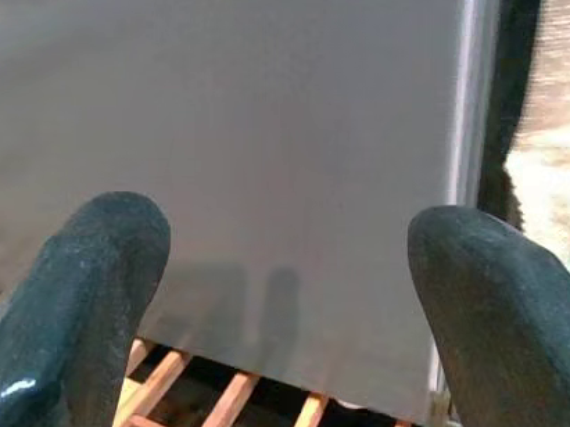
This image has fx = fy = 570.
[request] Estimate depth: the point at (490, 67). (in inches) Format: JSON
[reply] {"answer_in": 8}
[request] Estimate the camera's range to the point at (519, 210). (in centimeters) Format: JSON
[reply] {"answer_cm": 21}
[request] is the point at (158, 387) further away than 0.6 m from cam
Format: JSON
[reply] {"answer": false}
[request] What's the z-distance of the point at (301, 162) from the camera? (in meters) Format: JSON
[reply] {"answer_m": 0.24}
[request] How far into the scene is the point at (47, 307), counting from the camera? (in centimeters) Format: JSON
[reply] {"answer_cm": 6}
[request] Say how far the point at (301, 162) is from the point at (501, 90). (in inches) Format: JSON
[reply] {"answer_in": 3}
